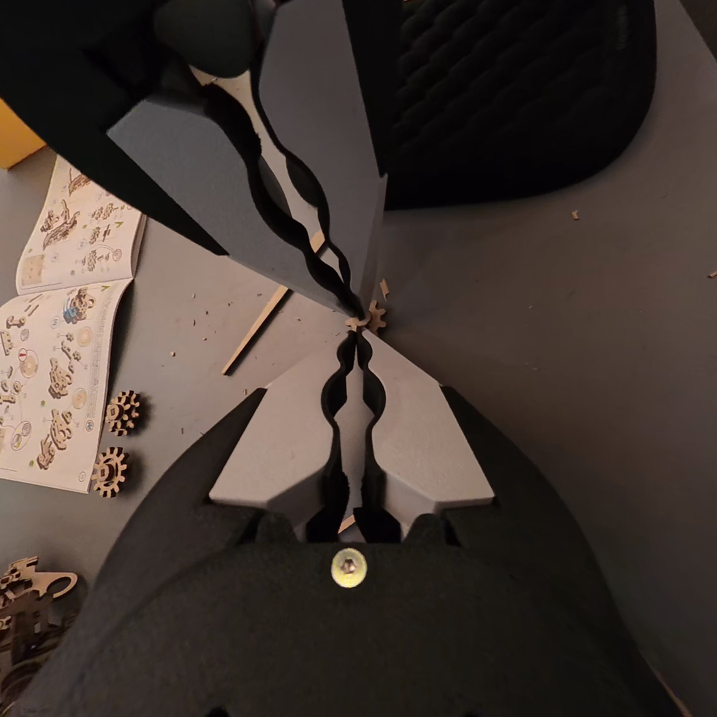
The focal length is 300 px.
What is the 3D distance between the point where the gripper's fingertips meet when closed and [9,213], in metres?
0.416

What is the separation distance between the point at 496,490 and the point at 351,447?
92 mm

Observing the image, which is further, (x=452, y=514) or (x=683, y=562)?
(x=683, y=562)

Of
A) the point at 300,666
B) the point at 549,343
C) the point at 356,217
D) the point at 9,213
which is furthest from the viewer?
the point at 9,213

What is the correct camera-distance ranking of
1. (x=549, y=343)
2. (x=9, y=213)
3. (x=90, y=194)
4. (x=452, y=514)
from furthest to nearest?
1. (x=9, y=213)
2. (x=90, y=194)
3. (x=549, y=343)
4. (x=452, y=514)

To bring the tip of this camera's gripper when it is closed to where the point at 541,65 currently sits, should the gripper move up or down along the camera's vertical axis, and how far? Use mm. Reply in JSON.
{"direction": "up", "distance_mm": 122}

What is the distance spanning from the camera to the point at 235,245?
0.102m

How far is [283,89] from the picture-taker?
0.241ft

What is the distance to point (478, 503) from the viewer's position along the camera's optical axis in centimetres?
6.4

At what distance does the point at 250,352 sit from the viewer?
0.596 feet

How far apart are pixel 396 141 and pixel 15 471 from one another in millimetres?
345

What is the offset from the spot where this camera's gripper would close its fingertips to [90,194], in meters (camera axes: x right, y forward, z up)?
(-0.238, 0.116, 0.132)

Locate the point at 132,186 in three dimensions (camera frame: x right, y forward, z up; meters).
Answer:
(-0.063, 0.083, 0.048)

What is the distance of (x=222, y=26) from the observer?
7.7 cm

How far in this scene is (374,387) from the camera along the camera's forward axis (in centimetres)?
10.2

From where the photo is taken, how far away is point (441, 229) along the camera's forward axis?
0.160 metres

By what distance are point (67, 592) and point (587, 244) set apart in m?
0.335

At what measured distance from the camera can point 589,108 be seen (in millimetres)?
129

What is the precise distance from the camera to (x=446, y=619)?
0.146 ft

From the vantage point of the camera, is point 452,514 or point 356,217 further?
point 356,217

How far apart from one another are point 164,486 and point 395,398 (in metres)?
0.062

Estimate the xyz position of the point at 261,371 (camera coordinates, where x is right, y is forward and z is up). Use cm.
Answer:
(-5.7, 17.6, -0.8)

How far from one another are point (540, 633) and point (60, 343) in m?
0.314

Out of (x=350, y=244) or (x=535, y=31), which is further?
(x=535, y=31)

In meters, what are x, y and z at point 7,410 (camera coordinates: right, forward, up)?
(-0.279, 0.239, -0.041)

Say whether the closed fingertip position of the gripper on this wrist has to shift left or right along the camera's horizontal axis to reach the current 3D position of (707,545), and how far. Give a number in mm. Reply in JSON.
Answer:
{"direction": "right", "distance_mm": 122}

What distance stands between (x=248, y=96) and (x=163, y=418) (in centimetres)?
24.5
